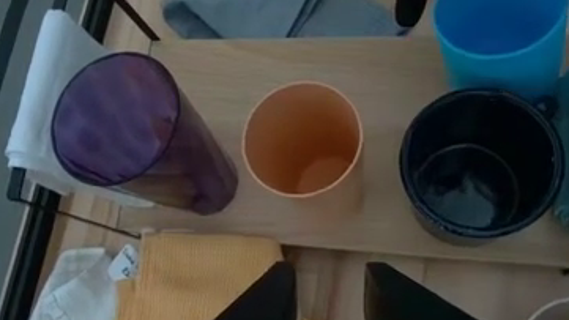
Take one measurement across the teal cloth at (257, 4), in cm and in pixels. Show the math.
Actual size ~ 22.4 cm
Opposite edges: (162, 6), (375, 2)
Size in the image = sqrt((375 - 162)**2 + (6 - 2)**2) = 213 px
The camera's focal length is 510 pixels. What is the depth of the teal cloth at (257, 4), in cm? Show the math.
Distance from the camera = focal length * actual size / size in the image = 510 * 22.4 / 213 = 53.6 cm
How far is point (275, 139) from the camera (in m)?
0.366
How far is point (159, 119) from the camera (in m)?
0.377
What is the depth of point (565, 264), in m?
0.383
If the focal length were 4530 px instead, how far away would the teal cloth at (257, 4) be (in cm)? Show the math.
Distance from the camera = focal length * actual size / size in the image = 4530 * 22.4 / 213 = 476.4 cm
